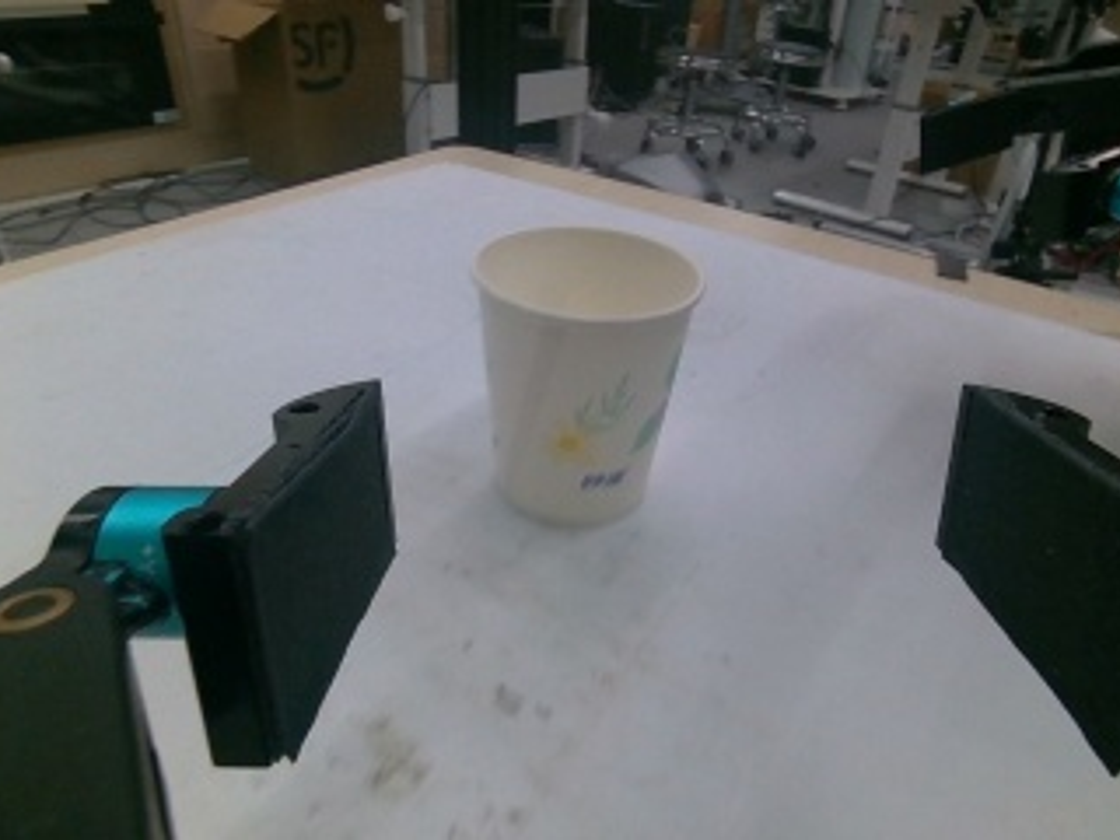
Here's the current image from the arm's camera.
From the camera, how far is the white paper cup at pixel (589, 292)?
Approximately 0.9 feet.
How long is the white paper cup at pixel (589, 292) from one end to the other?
Approximately 0.3 feet.
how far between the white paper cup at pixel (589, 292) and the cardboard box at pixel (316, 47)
Approximately 7.9 feet.
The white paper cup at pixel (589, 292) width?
Approximately 0.2 feet.
